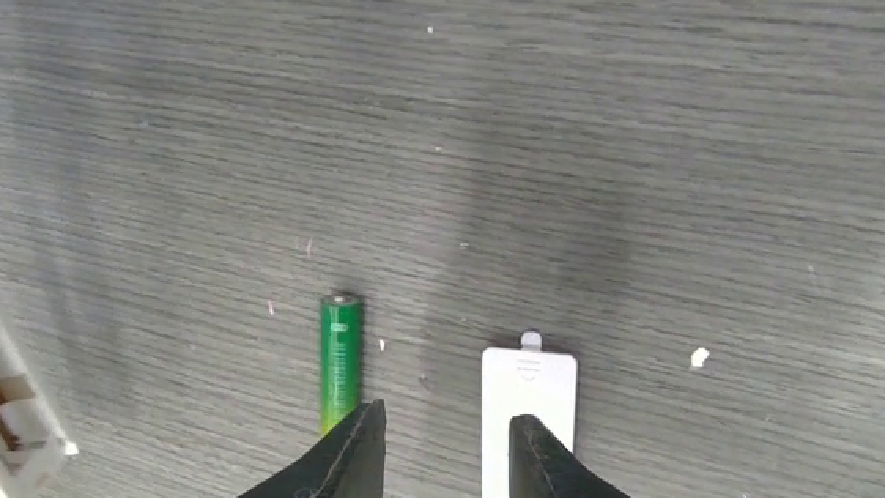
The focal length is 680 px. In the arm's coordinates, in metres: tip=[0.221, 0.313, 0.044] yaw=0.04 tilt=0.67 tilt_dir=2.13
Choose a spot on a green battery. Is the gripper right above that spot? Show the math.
Green battery: pixel (339, 308)
Going straight down, the gripper lands at: (486, 384)
Offset right in the image ≈ -0.039 m
Offset up in the image ≈ 0.017 m
Image right, in the arm's axes = (cos(yaw), sin(yaw)) = (cos(0.04), sin(0.04)) = (0.999, 0.040)
Image up, in the arm's axes = (-sin(yaw), cos(yaw)) = (-0.040, 0.999)
Move = offset right × image right + offset up × image up = -0.039 × (0.999, 0.040) + 0.017 × (-0.040, 0.999) = (-0.040, 0.015) m
Goal = tip + move = (0.221, 0.313) + (-0.040, 0.015) = (0.181, 0.328) m
Distance to move = √((-0.040)² + 0.015²) = 0.043 m
Lined up (within 0.02 m)? 0.043 ≥ 0.02, so no
